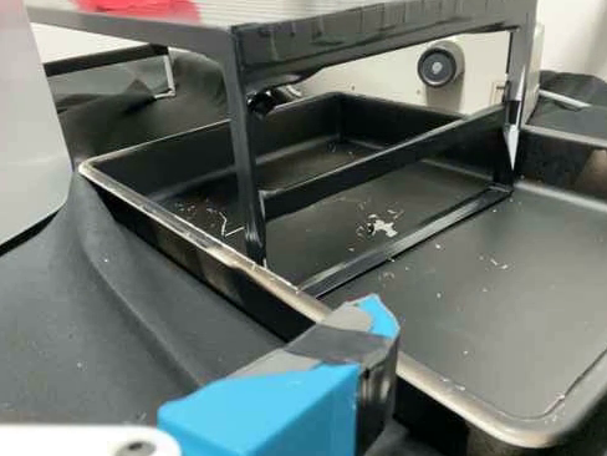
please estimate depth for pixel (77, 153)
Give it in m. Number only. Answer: 0.543
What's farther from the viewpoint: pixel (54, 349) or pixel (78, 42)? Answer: pixel (78, 42)
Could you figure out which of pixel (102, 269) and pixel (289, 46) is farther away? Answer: pixel (102, 269)
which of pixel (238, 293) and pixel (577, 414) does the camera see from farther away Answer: pixel (238, 293)
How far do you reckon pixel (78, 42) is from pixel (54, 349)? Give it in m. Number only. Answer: 0.662
